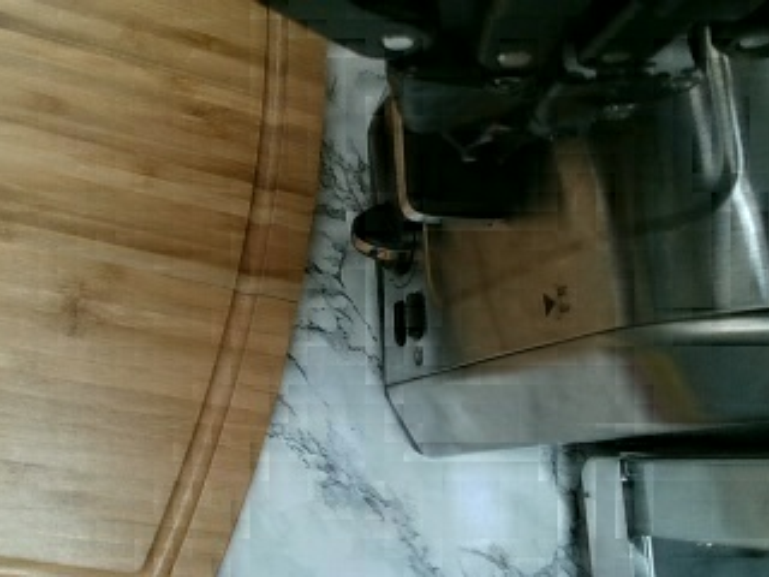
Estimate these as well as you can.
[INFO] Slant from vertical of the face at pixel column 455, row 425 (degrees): 3
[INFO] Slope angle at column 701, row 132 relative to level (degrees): 31
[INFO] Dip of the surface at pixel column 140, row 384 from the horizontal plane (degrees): 0
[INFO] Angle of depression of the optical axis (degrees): 67
